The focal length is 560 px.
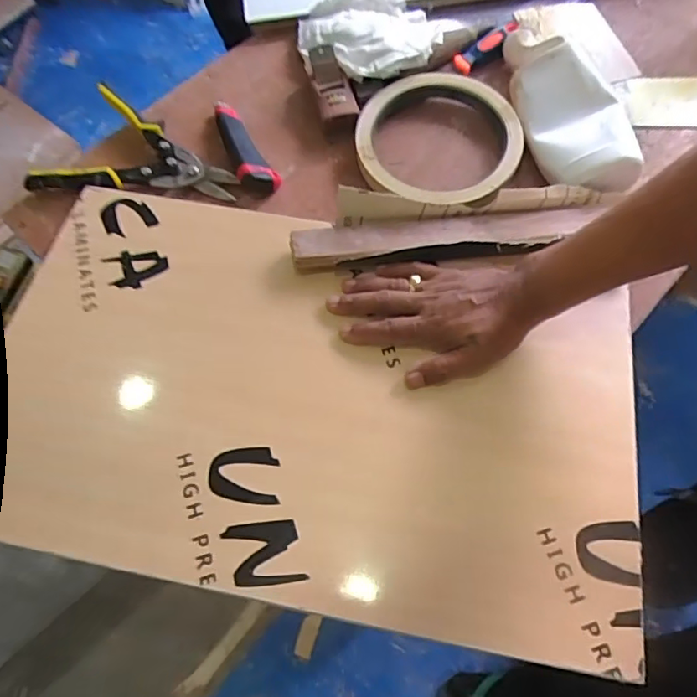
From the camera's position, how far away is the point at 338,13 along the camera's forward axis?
2.348 ft

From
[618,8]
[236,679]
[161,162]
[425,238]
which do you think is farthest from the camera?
[236,679]

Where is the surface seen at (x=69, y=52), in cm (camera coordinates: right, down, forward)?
(-96.5, -102.6, 193.6)

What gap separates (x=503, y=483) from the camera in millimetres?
449

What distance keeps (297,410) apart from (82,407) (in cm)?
19.1

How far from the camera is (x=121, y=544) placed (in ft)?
1.413

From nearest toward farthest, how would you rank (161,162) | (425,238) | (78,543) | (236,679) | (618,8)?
(78,543)
(425,238)
(161,162)
(618,8)
(236,679)

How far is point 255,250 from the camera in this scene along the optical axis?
0.577m

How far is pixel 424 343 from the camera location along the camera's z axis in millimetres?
507

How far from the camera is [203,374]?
0.515 metres

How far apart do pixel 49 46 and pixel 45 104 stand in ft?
0.760

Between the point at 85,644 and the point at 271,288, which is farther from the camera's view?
the point at 85,644

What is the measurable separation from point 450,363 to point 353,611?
0.699 feet

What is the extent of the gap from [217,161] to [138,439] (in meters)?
0.361

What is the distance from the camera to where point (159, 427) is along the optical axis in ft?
1.596

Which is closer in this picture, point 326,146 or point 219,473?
point 219,473

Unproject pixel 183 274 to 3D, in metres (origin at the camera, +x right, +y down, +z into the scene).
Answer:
(-0.166, -0.075, 0.563)

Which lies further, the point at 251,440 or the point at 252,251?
the point at 252,251

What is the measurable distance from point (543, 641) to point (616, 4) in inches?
30.36

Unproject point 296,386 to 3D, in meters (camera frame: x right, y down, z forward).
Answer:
(-0.047, 0.034, 0.505)

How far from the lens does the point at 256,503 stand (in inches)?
17.74

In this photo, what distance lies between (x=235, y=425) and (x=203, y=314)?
12.3 cm

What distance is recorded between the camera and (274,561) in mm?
429
